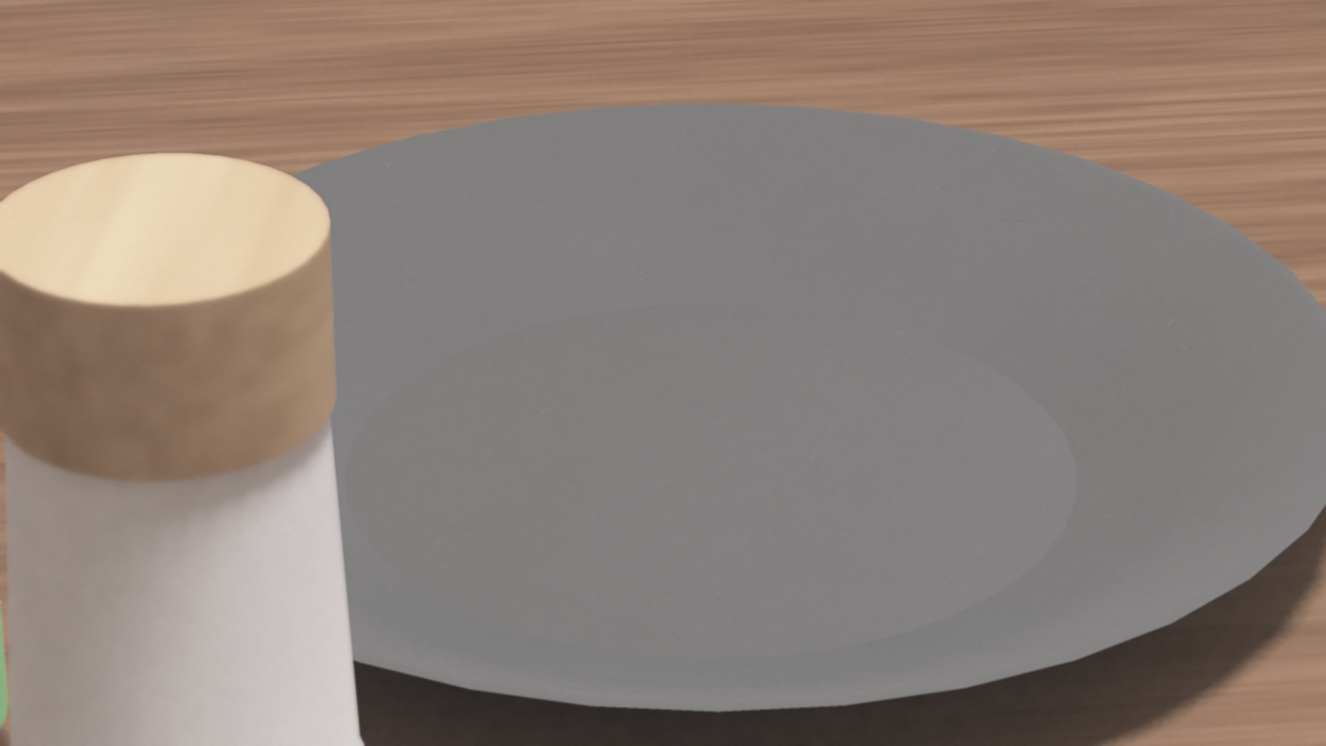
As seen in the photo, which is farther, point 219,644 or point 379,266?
point 379,266

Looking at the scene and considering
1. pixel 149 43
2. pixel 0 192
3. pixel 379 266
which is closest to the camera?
pixel 379 266

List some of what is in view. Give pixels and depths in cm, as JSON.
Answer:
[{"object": "plate", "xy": [794, 405], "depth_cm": 88.2}]

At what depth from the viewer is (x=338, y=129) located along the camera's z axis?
99.6 centimetres

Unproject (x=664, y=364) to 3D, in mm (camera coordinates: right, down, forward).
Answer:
(0, -1, 896)

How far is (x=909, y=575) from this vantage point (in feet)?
2.718

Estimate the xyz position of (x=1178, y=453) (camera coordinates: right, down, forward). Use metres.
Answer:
(0.089, 0.014, 0.853)

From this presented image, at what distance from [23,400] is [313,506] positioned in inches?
1.09

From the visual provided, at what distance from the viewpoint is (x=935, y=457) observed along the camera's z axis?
865 millimetres

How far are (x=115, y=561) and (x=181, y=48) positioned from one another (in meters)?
0.610

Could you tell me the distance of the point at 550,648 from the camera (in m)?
0.803

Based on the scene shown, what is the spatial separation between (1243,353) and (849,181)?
0.323 ft

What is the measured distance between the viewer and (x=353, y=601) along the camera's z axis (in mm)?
808

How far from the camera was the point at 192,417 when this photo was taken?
422 mm

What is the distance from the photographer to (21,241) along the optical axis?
427 millimetres

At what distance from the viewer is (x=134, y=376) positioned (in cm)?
42.0

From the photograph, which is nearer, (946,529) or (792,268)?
(946,529)

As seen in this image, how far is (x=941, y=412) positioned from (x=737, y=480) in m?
0.044
